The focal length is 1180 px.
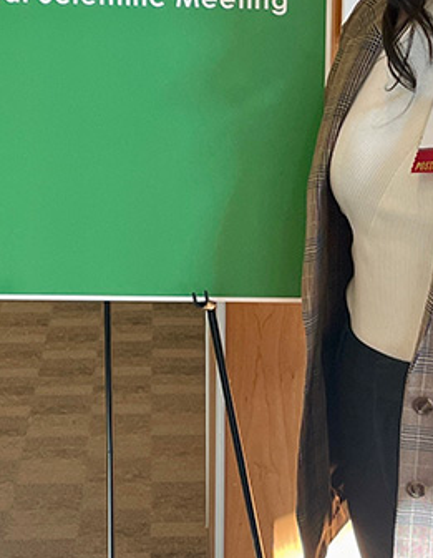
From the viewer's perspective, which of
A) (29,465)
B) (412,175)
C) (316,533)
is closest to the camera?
(412,175)

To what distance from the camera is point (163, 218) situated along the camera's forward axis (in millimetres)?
1749

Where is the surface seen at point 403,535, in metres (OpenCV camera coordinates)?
(0.22, 0.30, 1.40)

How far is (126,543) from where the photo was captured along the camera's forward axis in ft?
11.1

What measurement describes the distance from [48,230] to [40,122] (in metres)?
0.16

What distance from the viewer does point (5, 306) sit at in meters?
5.77

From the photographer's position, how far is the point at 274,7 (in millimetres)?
1673

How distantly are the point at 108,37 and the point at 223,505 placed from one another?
39.3 inches

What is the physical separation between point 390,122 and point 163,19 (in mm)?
421

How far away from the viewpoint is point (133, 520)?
353cm

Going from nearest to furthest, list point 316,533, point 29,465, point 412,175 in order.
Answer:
point 412,175 < point 316,533 < point 29,465

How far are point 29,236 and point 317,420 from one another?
514 millimetres

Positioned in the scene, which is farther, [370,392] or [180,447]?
[180,447]

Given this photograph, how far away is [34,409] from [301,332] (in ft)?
7.87

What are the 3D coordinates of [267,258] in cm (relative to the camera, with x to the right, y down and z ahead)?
(8, -3, 176)

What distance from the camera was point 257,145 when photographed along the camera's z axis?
172 centimetres

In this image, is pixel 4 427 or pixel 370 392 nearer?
pixel 370 392

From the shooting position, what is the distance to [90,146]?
1723 millimetres

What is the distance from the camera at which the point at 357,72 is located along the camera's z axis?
1.50m

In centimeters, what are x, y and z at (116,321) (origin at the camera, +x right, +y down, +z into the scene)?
(-46, 20, 556)

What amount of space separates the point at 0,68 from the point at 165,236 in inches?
13.3

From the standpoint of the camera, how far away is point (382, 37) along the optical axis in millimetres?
1468

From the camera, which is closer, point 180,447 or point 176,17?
point 176,17
